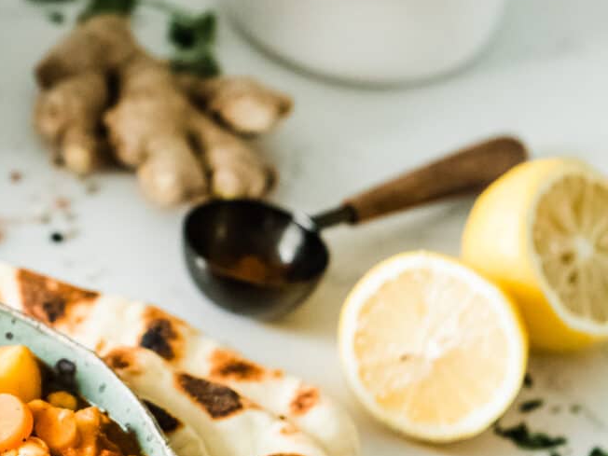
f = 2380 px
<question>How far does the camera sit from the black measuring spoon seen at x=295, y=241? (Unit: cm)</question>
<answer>84.8</answer>
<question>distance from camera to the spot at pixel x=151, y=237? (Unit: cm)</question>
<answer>87.6</answer>
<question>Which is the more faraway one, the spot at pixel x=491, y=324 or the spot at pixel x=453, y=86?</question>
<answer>spot at pixel x=453, y=86</answer>
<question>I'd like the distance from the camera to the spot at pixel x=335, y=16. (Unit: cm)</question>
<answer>92.2</answer>
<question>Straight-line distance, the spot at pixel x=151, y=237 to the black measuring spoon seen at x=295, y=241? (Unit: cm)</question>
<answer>5.7</answer>
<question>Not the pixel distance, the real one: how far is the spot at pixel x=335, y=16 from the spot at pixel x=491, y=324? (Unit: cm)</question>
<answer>17.6</answer>
